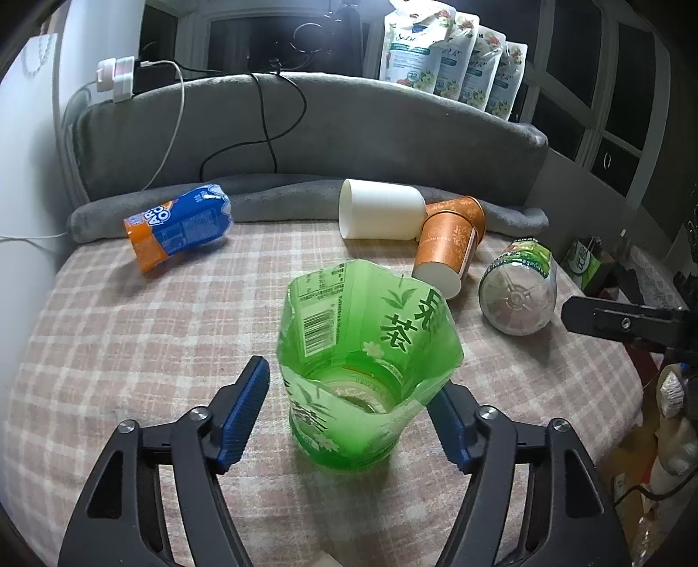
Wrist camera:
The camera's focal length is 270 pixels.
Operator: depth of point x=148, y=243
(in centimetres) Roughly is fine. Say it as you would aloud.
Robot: twenty-one centimetres
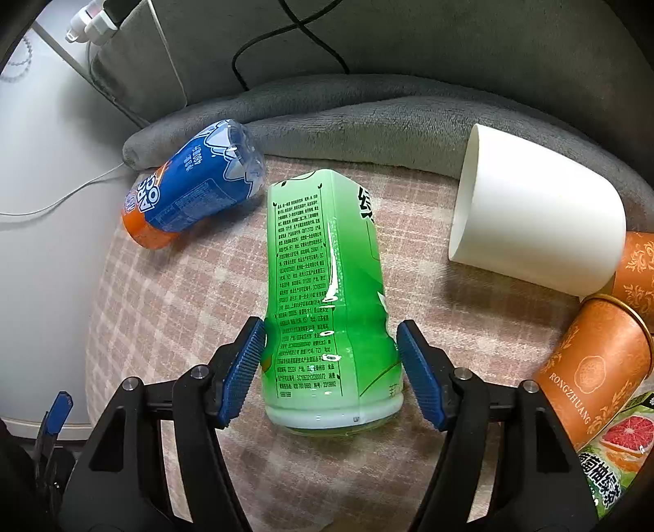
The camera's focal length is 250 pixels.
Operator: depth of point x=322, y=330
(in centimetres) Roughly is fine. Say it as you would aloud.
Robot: nine centimetres
